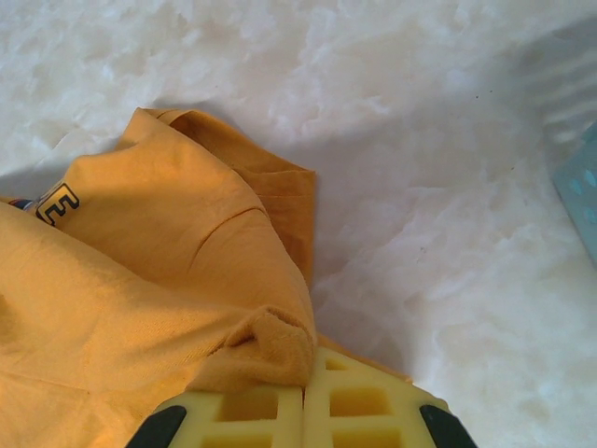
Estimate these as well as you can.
Q: Give me the depth of point (380, 187). Answer in cm. A rough figure will do. Spell it out.
A: twenty-three centimetres
Q: If I'm looking through this camera, how far away is point (441, 223) (cm)? A rough figure will do. Spell it out.
A: twenty-one centimetres
Q: Which is at less depth: point (194, 15) or point (471, 312)?
A: point (471, 312)
